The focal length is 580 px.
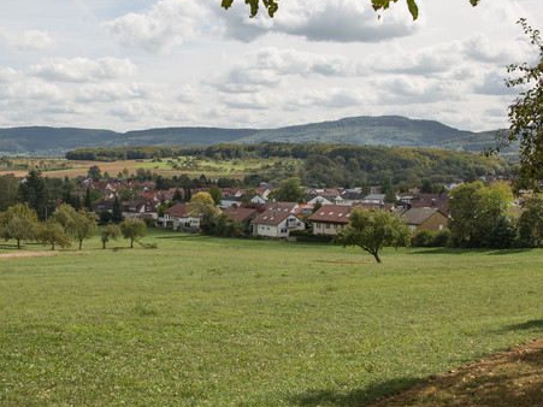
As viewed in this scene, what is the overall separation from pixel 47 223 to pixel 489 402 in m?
62.3

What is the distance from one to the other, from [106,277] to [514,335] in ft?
76.9

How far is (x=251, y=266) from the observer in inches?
1652

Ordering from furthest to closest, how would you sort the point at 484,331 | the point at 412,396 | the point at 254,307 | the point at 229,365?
the point at 254,307 → the point at 484,331 → the point at 229,365 → the point at 412,396

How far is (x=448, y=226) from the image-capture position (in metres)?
77.6

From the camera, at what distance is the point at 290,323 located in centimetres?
1676

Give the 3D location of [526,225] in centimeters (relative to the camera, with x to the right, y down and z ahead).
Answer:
(2819, 251, 6991)

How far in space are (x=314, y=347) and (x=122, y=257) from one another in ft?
134

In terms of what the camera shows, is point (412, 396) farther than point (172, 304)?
No

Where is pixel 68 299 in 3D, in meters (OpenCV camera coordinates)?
(-7.88, 3.71, 21.37)

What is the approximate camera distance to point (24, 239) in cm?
6803

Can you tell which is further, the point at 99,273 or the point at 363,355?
the point at 99,273

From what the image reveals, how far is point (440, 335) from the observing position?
15670 mm

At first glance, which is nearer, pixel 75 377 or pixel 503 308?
pixel 75 377

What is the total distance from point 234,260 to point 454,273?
18.7m

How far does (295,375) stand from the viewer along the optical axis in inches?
439

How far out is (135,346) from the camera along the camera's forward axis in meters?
12.7

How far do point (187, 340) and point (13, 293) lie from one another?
12828 millimetres

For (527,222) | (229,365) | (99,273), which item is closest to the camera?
(229,365)

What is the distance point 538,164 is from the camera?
39.2 feet

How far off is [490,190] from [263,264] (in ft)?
125

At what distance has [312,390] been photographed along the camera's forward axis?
33.2 ft

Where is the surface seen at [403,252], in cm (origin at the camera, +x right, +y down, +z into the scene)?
(1460, 556, 6850)
